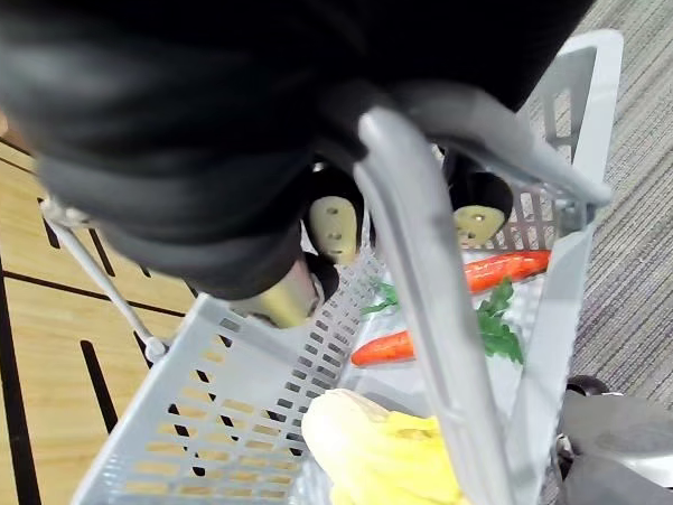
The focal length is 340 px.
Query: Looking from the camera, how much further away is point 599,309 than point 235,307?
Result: roughly 44 cm
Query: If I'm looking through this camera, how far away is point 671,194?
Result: roughly 56 cm
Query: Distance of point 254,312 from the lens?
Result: roughly 9 cm
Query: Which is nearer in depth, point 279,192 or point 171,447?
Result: point 279,192
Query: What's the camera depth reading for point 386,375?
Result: roughly 34 cm
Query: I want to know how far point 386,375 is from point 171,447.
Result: roughly 20 cm
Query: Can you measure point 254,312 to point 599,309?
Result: roughly 62 cm
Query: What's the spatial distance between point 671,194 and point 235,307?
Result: roughly 75 cm
